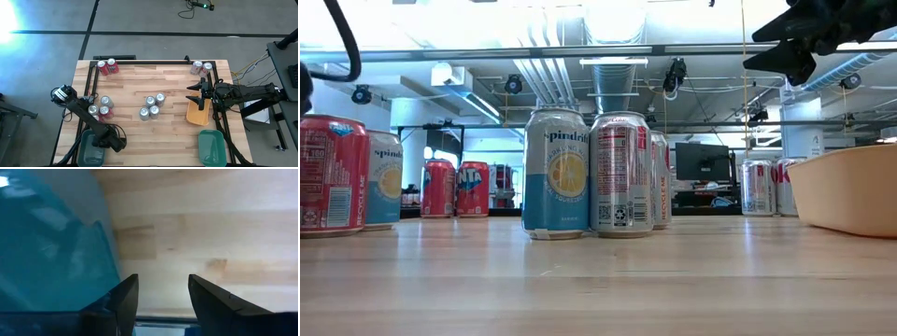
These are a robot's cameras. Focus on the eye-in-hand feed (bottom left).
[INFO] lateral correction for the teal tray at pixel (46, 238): Left.
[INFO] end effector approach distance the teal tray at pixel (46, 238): 34mm.
